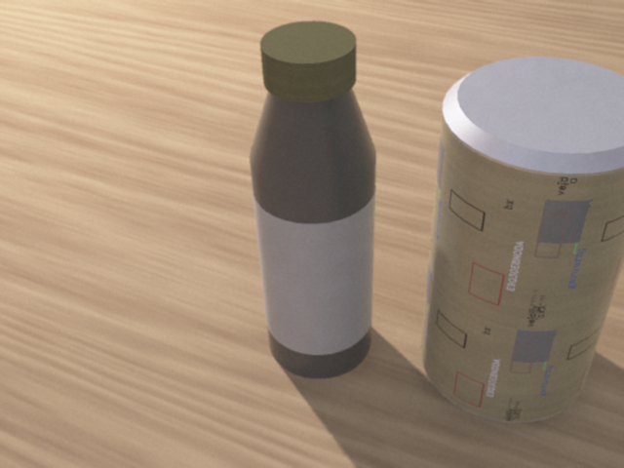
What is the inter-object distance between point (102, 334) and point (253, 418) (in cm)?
8.3

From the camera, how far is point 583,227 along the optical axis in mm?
215

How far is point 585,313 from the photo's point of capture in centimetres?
24.2

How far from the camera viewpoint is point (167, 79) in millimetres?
500

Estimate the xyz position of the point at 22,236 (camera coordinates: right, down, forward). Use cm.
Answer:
(-14.8, 0.1, 37.6)

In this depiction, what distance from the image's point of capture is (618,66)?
49.2 centimetres

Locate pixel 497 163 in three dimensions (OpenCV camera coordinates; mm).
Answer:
(53, -20, 209)

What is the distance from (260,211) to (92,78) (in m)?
0.299

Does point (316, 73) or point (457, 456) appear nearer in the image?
point (316, 73)

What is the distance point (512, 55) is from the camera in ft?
1.674

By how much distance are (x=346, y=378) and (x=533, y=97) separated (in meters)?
0.136

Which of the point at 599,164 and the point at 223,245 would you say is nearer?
the point at 599,164

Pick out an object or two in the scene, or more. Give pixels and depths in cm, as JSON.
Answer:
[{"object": "can", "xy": [524, 235], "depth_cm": 21.9}]

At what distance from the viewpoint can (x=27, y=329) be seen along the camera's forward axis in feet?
1.070

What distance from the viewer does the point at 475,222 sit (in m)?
0.227

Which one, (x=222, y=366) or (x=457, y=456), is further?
(x=222, y=366)

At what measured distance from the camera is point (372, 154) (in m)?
0.249

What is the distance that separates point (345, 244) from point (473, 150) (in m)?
0.062
